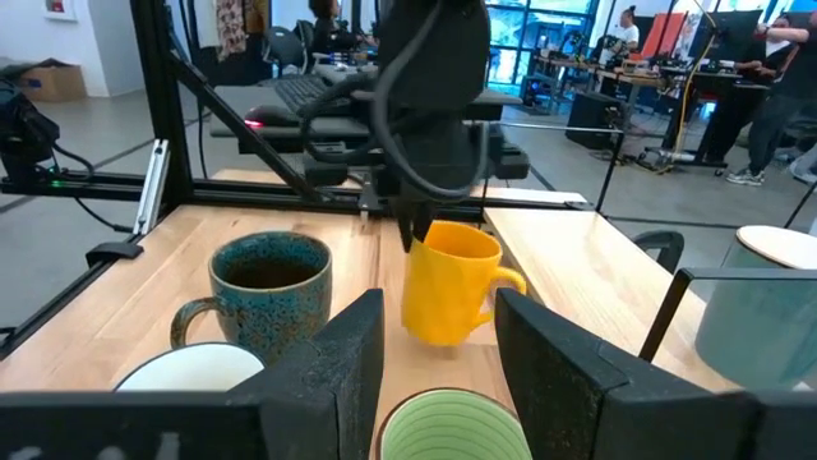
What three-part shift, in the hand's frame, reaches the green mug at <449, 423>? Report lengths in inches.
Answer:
0.7 in right; 5.6 in down; 3.9 in forward
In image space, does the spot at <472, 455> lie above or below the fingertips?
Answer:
below
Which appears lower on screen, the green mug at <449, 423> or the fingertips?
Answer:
the green mug at <449, 423>
